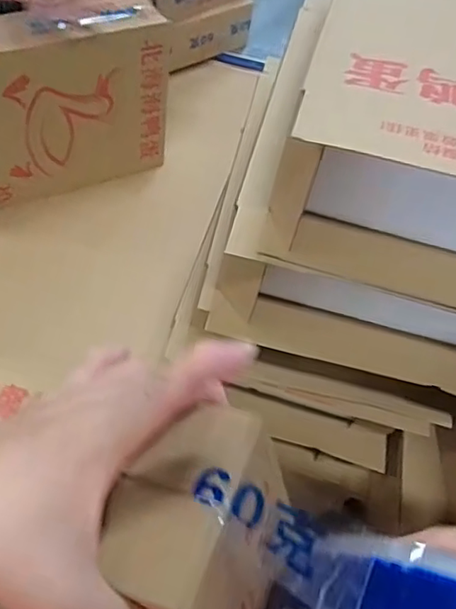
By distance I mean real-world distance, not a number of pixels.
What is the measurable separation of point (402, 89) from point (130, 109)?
598mm

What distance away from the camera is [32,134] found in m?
0.77

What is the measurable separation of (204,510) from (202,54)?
109.3 centimetres

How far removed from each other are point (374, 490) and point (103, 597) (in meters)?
0.43

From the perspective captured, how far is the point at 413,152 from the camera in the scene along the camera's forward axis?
29.6cm

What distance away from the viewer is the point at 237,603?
0.827ft

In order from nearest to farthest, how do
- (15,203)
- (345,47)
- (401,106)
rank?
(401,106) < (345,47) < (15,203)

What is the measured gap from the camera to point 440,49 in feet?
1.18

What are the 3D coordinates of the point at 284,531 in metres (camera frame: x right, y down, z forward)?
(0.021, 0.090, 0.229)

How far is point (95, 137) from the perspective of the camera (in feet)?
2.76

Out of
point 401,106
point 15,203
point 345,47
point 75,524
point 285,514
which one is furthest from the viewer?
point 15,203

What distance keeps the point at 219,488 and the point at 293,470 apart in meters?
0.39

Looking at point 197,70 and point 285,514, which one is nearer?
point 285,514

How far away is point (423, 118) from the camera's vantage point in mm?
310

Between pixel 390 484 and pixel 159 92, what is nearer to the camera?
pixel 390 484

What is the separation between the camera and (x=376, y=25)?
369 mm

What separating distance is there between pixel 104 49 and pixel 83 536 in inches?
27.71

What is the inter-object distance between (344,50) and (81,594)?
0.32 meters

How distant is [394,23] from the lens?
374mm

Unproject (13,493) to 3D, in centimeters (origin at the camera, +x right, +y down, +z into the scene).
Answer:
(-8.2, 7.2, 21.0)

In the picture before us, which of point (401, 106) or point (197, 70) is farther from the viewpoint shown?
point (197, 70)

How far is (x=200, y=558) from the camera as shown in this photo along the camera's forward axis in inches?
8.44

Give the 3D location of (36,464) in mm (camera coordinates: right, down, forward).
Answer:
(-75, 62, 214)
